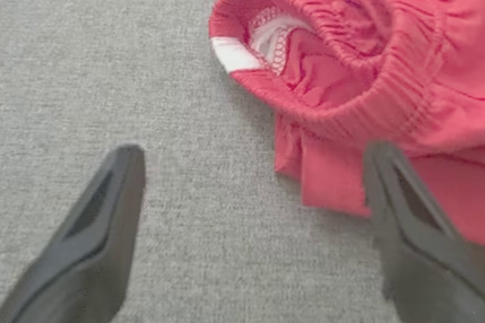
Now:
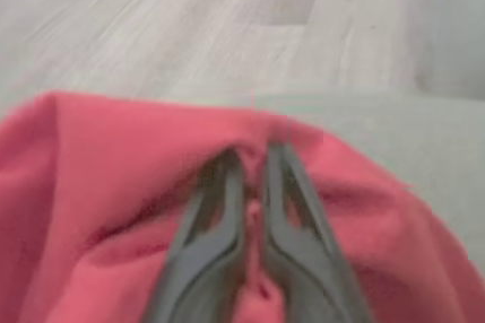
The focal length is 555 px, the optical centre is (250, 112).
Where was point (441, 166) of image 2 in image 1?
out of view
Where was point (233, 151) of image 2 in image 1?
moved
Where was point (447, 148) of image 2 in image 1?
out of view
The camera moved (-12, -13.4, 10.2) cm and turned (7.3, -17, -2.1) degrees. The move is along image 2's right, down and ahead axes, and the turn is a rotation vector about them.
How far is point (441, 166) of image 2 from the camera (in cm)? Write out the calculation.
Match in image 1: out of view, so can't triangulate
Estimated depth ≈ 29.5 cm
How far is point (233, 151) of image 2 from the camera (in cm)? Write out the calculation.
Match in image 1: it moved, so can't triangulate
Estimated depth ≈ 10.3 cm
